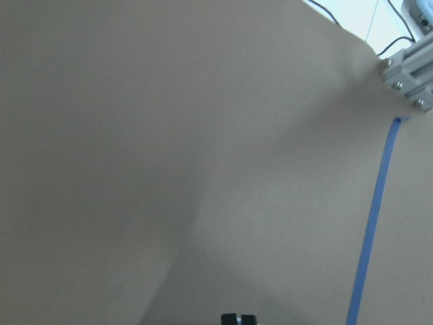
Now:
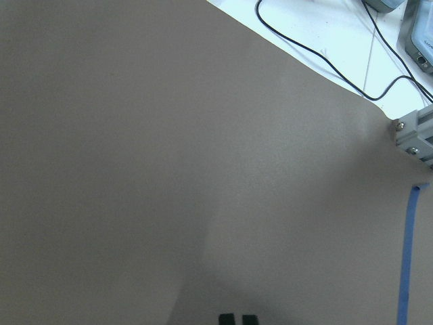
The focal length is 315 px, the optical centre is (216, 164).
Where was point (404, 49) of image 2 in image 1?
[408, 11]
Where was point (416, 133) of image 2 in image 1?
[401, 67]
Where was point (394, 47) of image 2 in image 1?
[399, 9]
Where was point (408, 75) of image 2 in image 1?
[410, 37]
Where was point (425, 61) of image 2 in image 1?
[427, 24]
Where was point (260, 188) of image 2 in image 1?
[255, 99]
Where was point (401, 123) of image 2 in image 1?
[389, 60]
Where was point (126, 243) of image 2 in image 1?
[138, 125]
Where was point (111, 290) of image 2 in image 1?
[124, 158]
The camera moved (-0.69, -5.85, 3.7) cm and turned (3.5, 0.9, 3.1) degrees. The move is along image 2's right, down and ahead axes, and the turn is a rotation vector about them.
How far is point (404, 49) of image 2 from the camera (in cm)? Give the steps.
Match in image 1: (408, 11)
Lens distortion: small
With the camera's turn undone = (408, 11) rotated by (-3.5, -0.9, -3.1) degrees = (388, 26)
Disparity in y = 26 − 49 = -23 px
Pixels from centre = 26 − 164 = -138 px
Depth = (focal length × move down − pixels from centre × move ahead) / disparity = (315 × (-5.85) − (-138) × 3.7) / (-23) = (-1842.75 − (-510.6)) / (-23) = -1332.15 / (-23) = 57.9 cm
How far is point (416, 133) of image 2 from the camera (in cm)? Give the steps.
Match in image 1: (401, 67)
Lens distortion: small
With the camera's turn undone = (401, 67) rotated by (-3.5, -0.9, -3.1) degrees = (386, 79)
Disparity in y = 79 − 133 = -54 px
Pixels from centre = 79 − 164 = -85 px
Depth = (focal length × move down − pixels from centre × move ahead) / disparity = (315 × (-5.85) − (-85) × 3.7) / (-54) = (-1842.75 − (-314.5)) / (-54) = -1528.25 / (-54) = 28.3 cm
